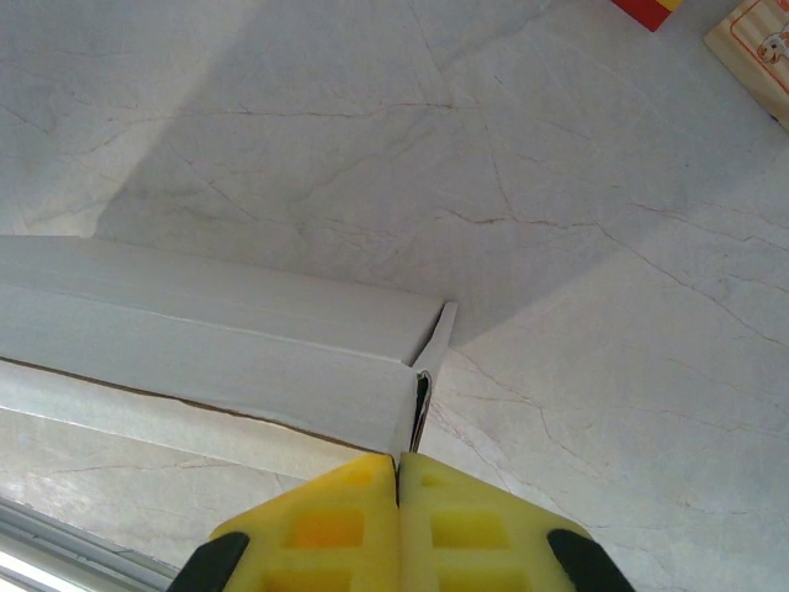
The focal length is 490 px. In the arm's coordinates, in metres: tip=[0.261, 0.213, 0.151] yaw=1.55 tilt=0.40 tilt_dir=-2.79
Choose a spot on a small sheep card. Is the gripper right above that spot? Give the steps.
Small sheep card: at (748, 42)
Going straight down, the gripper lands at: (440, 346)
Error right in the picture ≈ 0.117 m
Error up in the picture ≈ 0.120 m
Picture right, in the arm's axes = (cos(yaw), sin(yaw)) = (cos(1.55), sin(1.55)) = (0.021, 1.000)
Picture up, in the arm's axes = (-sin(yaw), cos(yaw)) = (-1.000, 0.021)
Move = error right · picture right + error up · picture up = 0.117 · (0.021, 1.000) + 0.120 · (-1.000, 0.021) = (-0.118, 0.120) m
Goal = tip + move = (0.261, 0.213) + (-0.118, 0.120) = (0.143, 0.333) m
Length of the move = √((-0.118)² + 0.120²) = 0.168 m
Lined up (within 0.02 m)? 0.168 ≥ 0.02, so no
